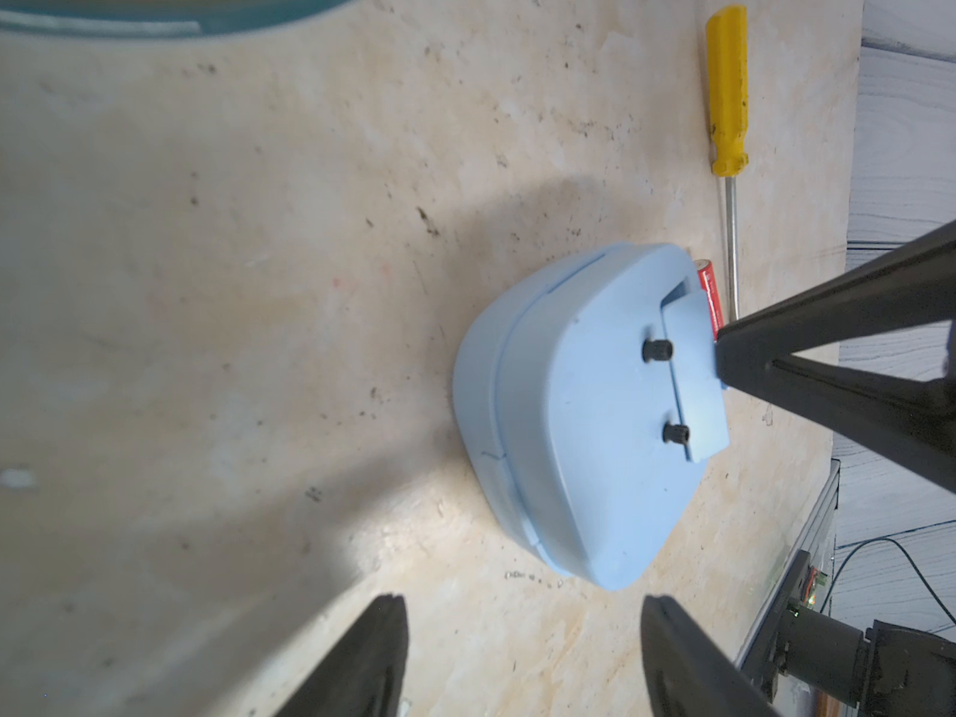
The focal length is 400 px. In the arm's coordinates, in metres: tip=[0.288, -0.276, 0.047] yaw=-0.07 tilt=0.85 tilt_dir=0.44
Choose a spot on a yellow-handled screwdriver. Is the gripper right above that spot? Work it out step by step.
Yellow-handled screwdriver: at (727, 91)
Where the gripper would land: (435, 554)
Gap right in the image ~ 0.157 m
Gap up in the image ~ 0.172 m
Image right, in the arm's axes = (cos(yaw), sin(yaw)) = (cos(-0.07), sin(-0.07)) = (0.998, -0.070)
Image up, in the arm's axes = (-sin(yaw), cos(yaw)) = (0.070, 0.998)
Move = gap right * image right + gap up * image up = 0.157 * (0.998, -0.070) + 0.172 * (0.070, 0.998) = (0.169, 0.161) m
Goal = tip + move = (0.288, -0.276) + (0.169, 0.161) = (0.457, -0.115) m
Distance to move = sqrt(0.169**2 + 0.161**2) = 0.233 m
Lined up (within 0.02 m)? 0.233 >= 0.02, so no
